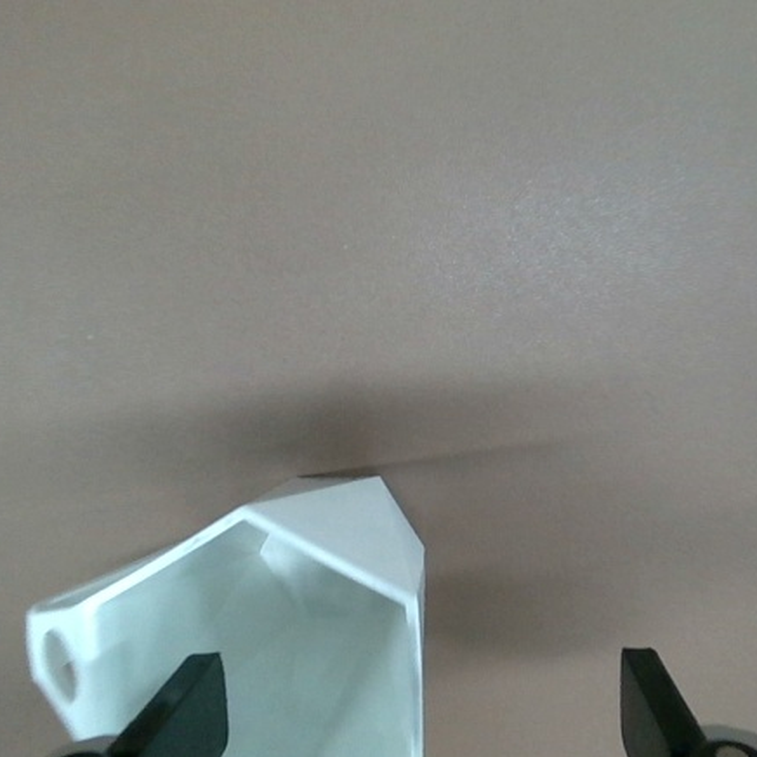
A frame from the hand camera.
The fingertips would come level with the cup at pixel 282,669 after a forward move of 54 millimetres.
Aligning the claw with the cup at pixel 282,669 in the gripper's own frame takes 50 millimetres left and 29 millimetres down.
